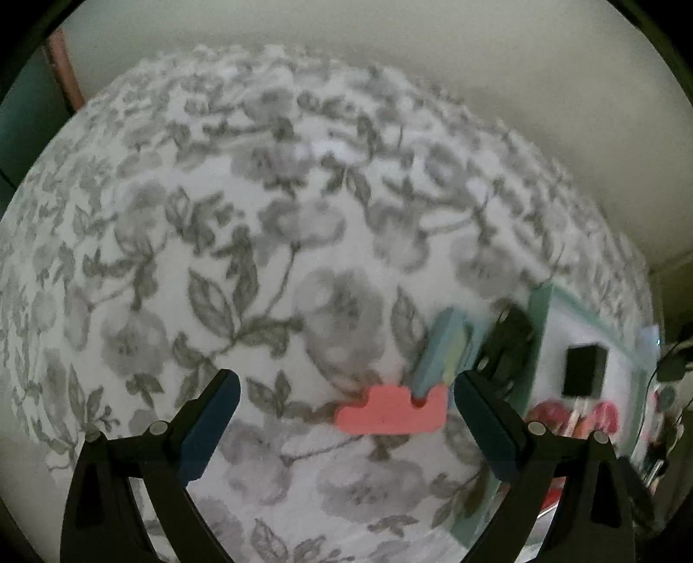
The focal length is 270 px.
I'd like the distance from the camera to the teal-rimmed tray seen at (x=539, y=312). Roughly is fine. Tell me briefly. In camera coordinates, the teal-rimmed tray seen at (x=539, y=312) has a depth of 18 centimeters.
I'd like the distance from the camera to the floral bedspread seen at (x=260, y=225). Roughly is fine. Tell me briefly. In camera coordinates, the floral bedspread seen at (x=260, y=225) has a depth of 19 centimeters.
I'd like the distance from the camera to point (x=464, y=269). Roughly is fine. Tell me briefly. In camera coordinates, point (x=464, y=269) has a depth of 20 centimeters.
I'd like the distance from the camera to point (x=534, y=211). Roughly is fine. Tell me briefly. In camera coordinates, point (x=534, y=211) has a depth of 23 centimeters.
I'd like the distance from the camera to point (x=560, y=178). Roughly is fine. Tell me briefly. In camera coordinates, point (x=560, y=178) has a depth of 27 centimeters.
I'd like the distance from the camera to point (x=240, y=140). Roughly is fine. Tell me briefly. In camera coordinates, point (x=240, y=140) has a depth of 21 centimeters.
